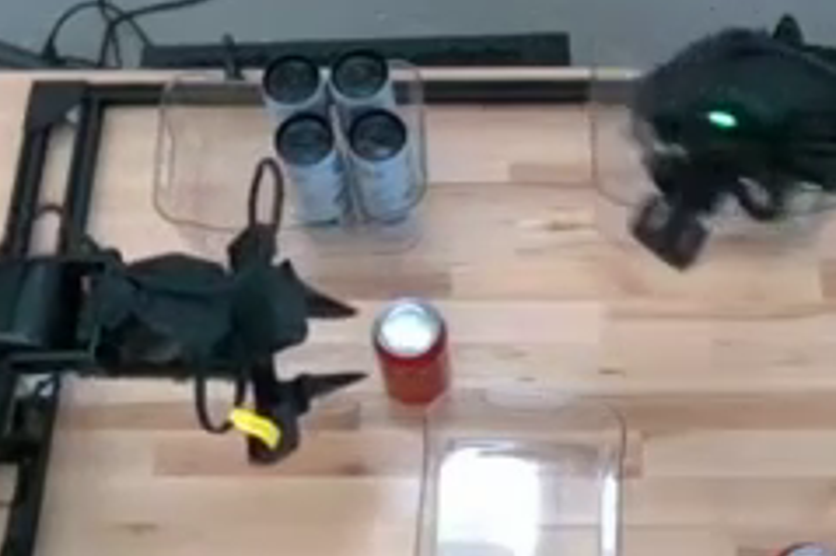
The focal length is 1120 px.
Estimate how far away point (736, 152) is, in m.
0.740
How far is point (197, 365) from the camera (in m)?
0.804
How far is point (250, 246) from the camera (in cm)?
85.4
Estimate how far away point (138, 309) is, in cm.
70.8
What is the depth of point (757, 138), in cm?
67.9
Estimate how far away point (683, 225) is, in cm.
78.2
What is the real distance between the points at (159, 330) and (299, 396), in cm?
14.9
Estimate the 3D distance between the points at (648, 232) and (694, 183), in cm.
5.5
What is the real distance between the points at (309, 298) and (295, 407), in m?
0.098
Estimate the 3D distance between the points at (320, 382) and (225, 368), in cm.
7.4
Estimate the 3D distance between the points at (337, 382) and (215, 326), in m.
0.110
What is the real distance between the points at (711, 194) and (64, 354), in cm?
46.0
